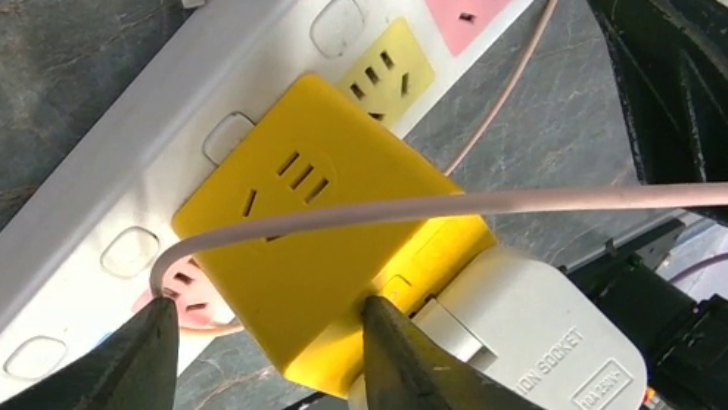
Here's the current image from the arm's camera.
Q1. If a cloth is pulled across the picture starting from the left edge, which gets covered first: the yellow adapter at column 305, row 283 or the white plug at column 538, row 342?
A1. The yellow adapter.

Q2. In the image, which direction should the white plug at column 538, row 342 be nudged to increase its distance from the yellow adapter at column 305, row 283, left or right?
A2. Right.

